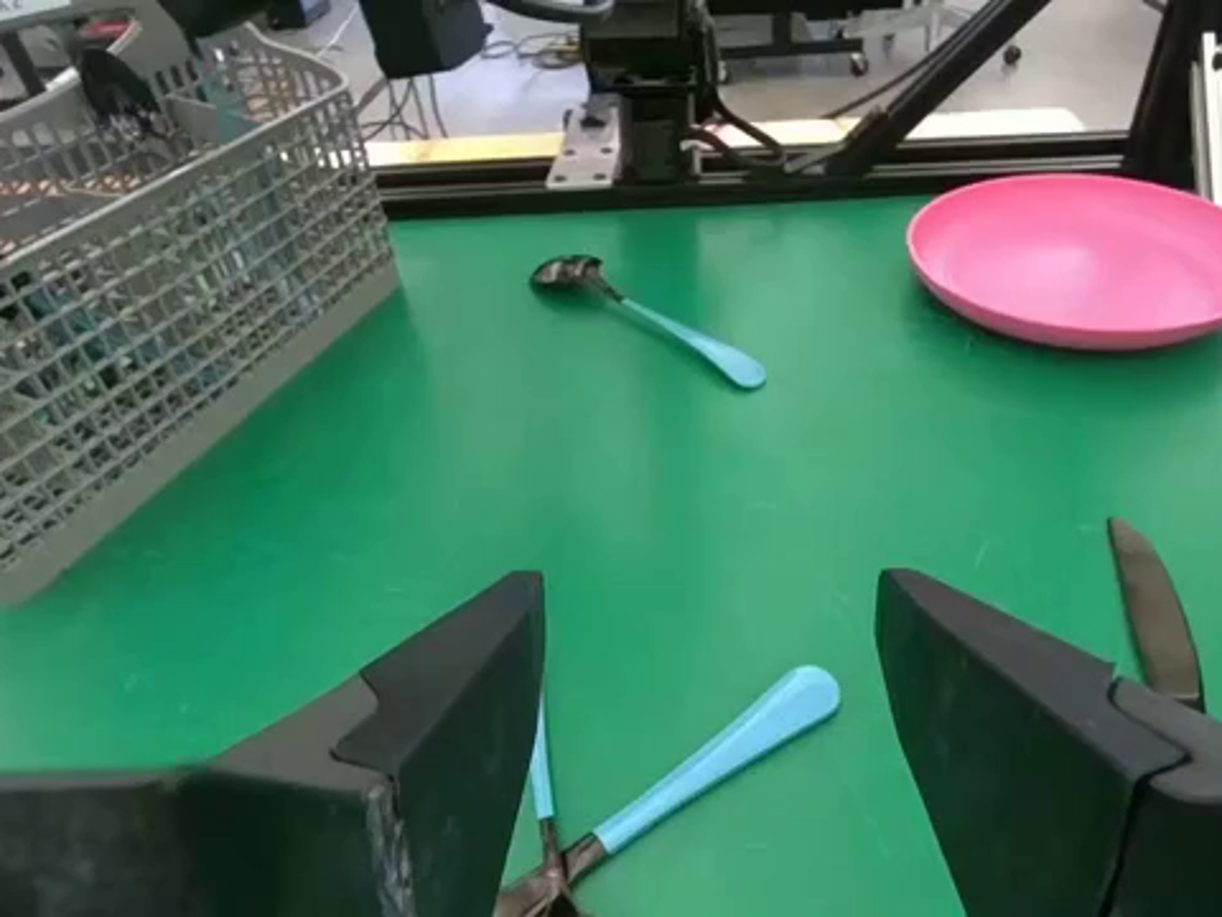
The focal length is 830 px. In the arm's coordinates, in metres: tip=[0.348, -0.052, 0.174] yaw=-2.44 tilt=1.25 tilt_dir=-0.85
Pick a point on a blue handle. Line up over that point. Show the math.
Blue handle: at (706, 760)
Going straight down, the gripper lands: below the picture
Offset right in the picture ~ -0.003 m
Offset up in the picture ~ 0.083 m
Picture right, in the arm's axes = (cos(yaw), sin(yaw)) = (cos(-2.44), sin(-2.44)) = (-0.764, -0.645)
Picture up, in the arm's axes = (-sin(yaw), cos(yaw)) = (0.645, -0.764)
Move = offset right * picture right + offset up * picture up = -0.003 * (-0.764, -0.645) + 0.083 * (0.645, -0.764) = (0.056, -0.061) m
New position = tip + move = (0.348, -0.052) + (0.056, -0.061) = (0.404, -0.113) m
Length of the move = sqrt(0.056**2 + (-0.061)**2) = 0.083 m
Lined up already (within 0.02 m)? 0.083 >= 0.02, so no
